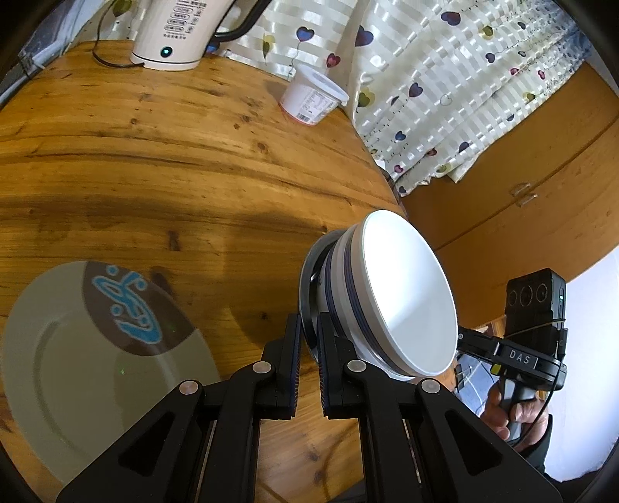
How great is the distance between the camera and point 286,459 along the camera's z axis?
0.139 metres

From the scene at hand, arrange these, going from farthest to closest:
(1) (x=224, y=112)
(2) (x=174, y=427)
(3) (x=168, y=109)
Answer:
(1) (x=224, y=112) → (3) (x=168, y=109) → (2) (x=174, y=427)

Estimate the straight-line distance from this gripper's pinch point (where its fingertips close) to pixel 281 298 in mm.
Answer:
82

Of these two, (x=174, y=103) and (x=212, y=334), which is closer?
(x=212, y=334)

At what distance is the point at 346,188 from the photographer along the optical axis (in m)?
0.369

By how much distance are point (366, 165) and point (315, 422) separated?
18.68 inches

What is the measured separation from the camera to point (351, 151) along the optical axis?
46.9 centimetres

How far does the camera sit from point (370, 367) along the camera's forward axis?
78 mm

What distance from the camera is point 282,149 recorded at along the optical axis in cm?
31.4

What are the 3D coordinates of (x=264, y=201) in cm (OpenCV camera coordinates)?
(-4.7, -6.3, 24.8)

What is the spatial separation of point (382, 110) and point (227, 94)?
1.767ft

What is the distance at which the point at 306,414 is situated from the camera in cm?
16.9

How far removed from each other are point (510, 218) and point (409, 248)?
3.042 feet

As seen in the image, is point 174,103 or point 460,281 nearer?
point 174,103

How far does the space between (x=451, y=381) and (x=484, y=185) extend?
2.847 feet

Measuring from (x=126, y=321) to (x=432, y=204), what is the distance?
1.149 meters

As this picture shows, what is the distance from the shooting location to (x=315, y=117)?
386 millimetres

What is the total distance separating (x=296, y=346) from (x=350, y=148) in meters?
0.482

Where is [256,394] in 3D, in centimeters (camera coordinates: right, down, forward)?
(-1.6, 4.2, 6.6)

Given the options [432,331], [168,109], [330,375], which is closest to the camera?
[330,375]

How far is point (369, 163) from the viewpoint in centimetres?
49.6

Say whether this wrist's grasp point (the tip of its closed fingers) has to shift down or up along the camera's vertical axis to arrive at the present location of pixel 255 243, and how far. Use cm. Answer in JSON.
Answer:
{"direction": "up", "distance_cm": 5.0}

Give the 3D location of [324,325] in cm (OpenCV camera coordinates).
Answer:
(0.8, 3.0, 10.7)

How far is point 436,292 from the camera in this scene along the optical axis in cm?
16.8

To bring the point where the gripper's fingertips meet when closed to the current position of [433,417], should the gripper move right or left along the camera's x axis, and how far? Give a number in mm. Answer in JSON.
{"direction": "right", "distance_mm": 36}

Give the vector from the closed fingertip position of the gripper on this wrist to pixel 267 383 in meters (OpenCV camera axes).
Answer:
(-0.013, 0.007, -0.059)

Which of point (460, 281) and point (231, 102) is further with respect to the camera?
point (460, 281)
